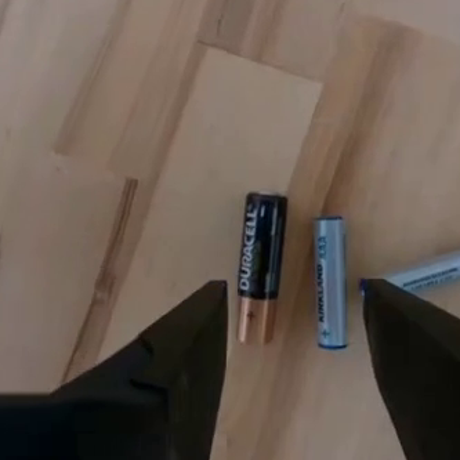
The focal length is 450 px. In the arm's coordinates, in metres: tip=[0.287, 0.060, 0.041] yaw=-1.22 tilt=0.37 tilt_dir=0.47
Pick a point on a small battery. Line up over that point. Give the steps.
Small battery: pixel (329, 231)
Spot straight below the gripper: (288, 281)
Error right in the image ≈ 0.013 m
Error up in the image ≈ 0.016 m
Image right, in the arm's axes = (cos(yaw), sin(yaw)) = (cos(-1.22), sin(-1.22)) = (0.344, -0.939)
Image up, in the arm's axes = (-sin(yaw), cos(yaw)) = (0.939, 0.344)
Move = error right × image right + error up × image up = 0.013 × (0.344, -0.939) + 0.016 × (0.939, 0.344) = (0.019, -0.007) m
Target = tip + move = (0.287, 0.060) + (0.019, -0.007) = (0.306, 0.053) m
Length of the move = √(0.019² + (-0.007)²) = 0.02025 m
Already lined up (within 0.02 m)? 0.02025 ≥ 0.02, so no
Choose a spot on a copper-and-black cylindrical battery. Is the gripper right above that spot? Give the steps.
Copper-and-black cylindrical battery: pixel (265, 213)
Spot straight below the gripper: (288, 281)
Error right in the image ≈ -0.007 m
Error up in the image ≈ 0.022 m
Image right, in the arm's axes = (cos(yaw), sin(yaw)) = (cos(-1.22), sin(-1.22)) = (0.344, -0.939)
Image up, in the arm's axes = (-sin(yaw), cos(yaw)) = (0.939, 0.344)
Move = error right × image right + error up × image up = -0.007 × (0.344, -0.939) + 0.022 × (0.939, 0.344) = (0.018, 0.014) m
Target = tip + move = (0.287, 0.060) + (0.018, 0.014) = (0.305, 0.074) m
Length of the move = √(0.018² + 0.014²) = 0.023 m
Lined up (within 0.02 m)? 0.023 ≥ 0.02, so no
